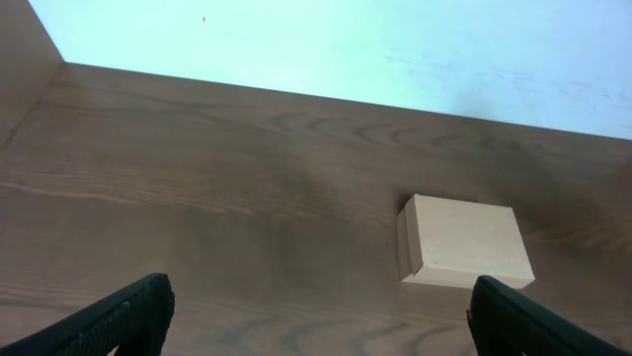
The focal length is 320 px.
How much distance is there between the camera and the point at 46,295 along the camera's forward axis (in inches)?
20.06

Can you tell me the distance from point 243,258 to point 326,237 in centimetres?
16.1

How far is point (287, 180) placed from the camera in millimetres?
687

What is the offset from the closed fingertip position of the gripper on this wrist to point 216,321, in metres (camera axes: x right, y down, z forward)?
(-0.166, 0.202, 0.428)

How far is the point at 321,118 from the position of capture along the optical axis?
31.44 inches

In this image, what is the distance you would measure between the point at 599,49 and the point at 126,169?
1035 millimetres

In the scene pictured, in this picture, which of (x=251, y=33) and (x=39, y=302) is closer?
(x=39, y=302)

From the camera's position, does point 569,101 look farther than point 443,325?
Yes

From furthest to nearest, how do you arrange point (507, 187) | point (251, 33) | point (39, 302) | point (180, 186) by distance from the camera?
point (507, 187), point (251, 33), point (180, 186), point (39, 302)

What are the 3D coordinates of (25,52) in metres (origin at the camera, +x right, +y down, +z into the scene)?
(-0.618, -0.263, 0.670)

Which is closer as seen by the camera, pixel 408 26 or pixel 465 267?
pixel 465 267

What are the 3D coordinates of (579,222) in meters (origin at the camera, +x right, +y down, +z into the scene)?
(0.603, 0.102, 0.735)

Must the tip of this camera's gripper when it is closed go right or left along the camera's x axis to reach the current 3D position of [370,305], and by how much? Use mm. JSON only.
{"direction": "right", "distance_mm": 94}

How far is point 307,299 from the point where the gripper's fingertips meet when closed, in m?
0.501

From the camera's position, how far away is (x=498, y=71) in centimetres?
74.6

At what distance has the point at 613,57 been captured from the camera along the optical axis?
703 mm

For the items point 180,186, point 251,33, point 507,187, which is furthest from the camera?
point 507,187

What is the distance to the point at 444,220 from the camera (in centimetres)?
56.3

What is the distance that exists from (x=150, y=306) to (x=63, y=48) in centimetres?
93.7

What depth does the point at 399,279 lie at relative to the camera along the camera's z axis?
604 mm

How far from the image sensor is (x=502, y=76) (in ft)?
2.479

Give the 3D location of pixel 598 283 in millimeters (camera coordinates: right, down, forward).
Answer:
(579, 218, 656)

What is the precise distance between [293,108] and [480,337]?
75.4 cm

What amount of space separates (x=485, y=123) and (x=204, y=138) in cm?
72.8

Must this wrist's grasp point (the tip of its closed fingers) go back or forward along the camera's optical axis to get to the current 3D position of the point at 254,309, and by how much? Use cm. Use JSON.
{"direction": "forward", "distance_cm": 44.7}

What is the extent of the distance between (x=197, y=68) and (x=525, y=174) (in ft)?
2.790

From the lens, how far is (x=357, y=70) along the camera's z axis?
0.766m
